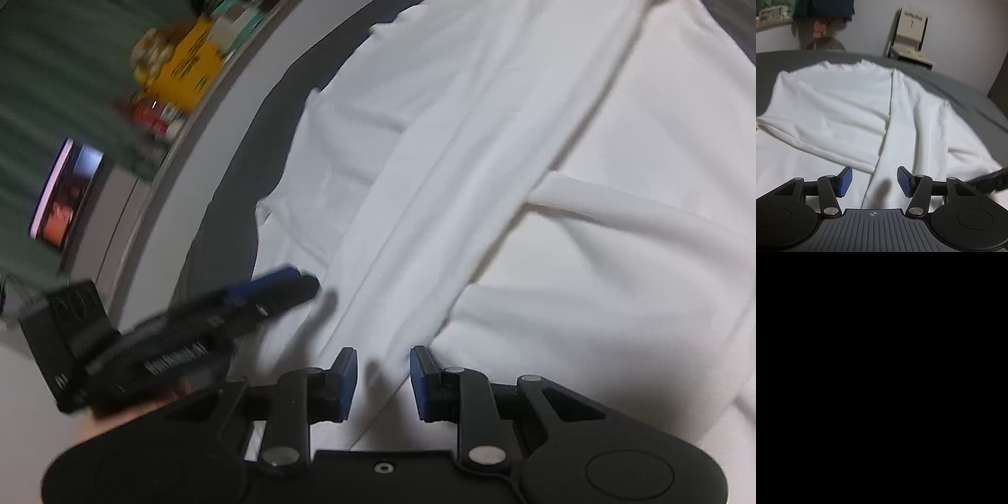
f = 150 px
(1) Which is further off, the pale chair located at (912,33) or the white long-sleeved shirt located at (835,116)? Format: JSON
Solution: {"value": "pale chair"}
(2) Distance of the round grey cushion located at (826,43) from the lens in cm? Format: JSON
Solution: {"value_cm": 138.3}
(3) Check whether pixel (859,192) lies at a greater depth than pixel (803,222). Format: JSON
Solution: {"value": true}
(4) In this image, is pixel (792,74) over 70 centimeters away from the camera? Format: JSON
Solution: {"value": false}
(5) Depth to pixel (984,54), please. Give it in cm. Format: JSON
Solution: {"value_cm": 173.5}
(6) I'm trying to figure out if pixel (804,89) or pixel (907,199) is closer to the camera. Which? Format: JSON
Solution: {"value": "pixel (907,199)"}
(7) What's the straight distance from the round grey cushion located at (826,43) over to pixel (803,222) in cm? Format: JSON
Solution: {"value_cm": 176.3}
